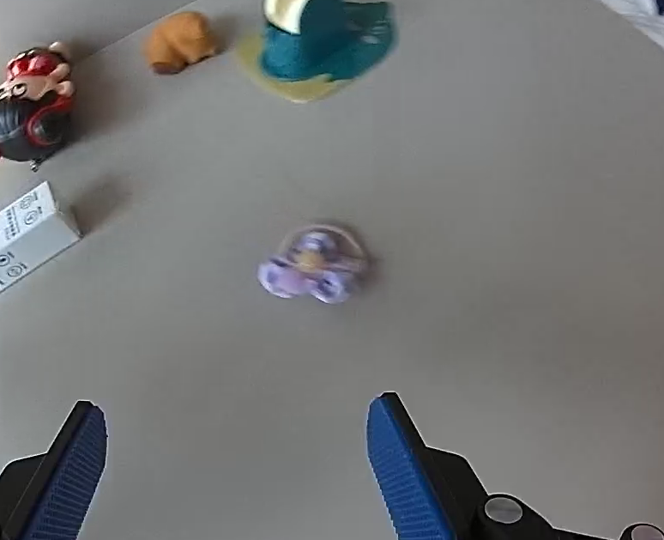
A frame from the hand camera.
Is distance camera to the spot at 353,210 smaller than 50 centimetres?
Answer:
Yep
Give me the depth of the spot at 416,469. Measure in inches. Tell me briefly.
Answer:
From where the picture was taken, the spot at 416,469 is about 3.6 inches away.
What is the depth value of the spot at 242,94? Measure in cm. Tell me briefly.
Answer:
The spot at 242,94 is at a depth of 29.6 centimetres.
